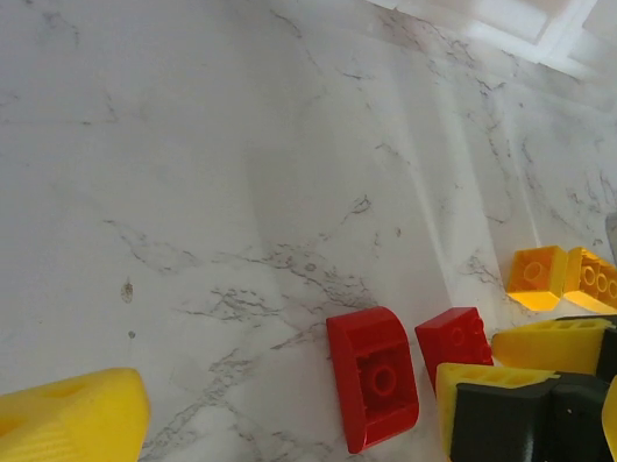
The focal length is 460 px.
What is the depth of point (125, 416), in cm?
8.8
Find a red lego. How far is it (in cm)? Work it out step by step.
Pixel: (378, 400)
Opposite edges: (363, 309), (385, 439)
Size in pixels = sqrt((385 - 363)^2 + (439 - 309)^2) = 132 px
Actual size ≈ 5.9 cm
Depth = focal length * actual size / size in pixels = 460 * 5.9 / 132 = 20.6 cm
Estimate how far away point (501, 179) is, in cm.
30.5
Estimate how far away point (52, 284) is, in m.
0.159
